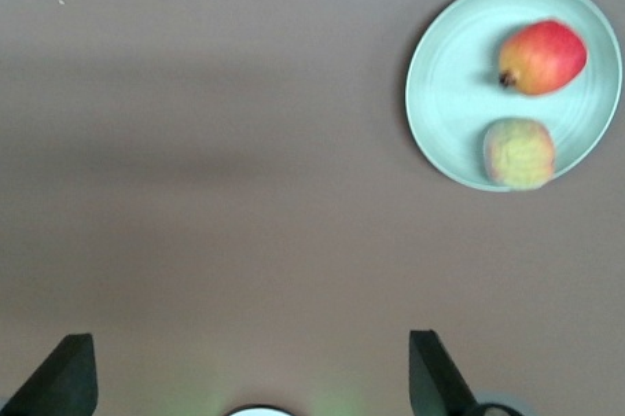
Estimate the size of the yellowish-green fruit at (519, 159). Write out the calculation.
Physical size: about 7.4 cm
Edges: (519, 118), (519, 188)
Size in the image = 188 - 118 = 70 px
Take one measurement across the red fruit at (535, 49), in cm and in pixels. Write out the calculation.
Physical size: about 6.8 cm
Edges: (524, 28), (555, 89)
Size in the image = sqrt((555 - 524)^2 + (89 - 28)^2) = 68 px
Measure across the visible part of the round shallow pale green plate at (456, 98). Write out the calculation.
Physical size: about 22.3 cm
Edges: (407, 113), (619, 52)
Size in the image = sqrt((619 - 407)^2 + (113 - 52)^2) = 221 px
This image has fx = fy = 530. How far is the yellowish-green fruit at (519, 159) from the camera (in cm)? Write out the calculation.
Distance from the camera = focal length * physical size / size in the image = 530 * 7.4 / 70 = 56.0 cm
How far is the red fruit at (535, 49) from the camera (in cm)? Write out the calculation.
Distance from the camera = focal length * physical size / size in the image = 530 * 6.8 / 68 = 53.0 cm
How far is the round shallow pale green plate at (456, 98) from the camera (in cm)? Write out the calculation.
Distance from the camera = focal length * physical size / size in the image = 530 * 22.3 / 221 = 53.5 cm
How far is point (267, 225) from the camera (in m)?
0.633
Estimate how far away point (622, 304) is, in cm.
64.1
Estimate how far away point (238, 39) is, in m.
0.572
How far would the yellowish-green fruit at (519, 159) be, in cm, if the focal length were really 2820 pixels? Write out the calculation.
Distance from the camera = focal length * physical size / size in the image = 2820 * 7.4 / 70 = 298.1 cm
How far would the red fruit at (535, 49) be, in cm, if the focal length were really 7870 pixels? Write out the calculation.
Distance from the camera = focal length * physical size / size in the image = 7870 * 6.8 / 68 = 787.0 cm
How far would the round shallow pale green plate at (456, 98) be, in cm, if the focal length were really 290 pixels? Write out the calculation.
Distance from the camera = focal length * physical size / size in the image = 290 * 22.3 / 221 = 29.3 cm
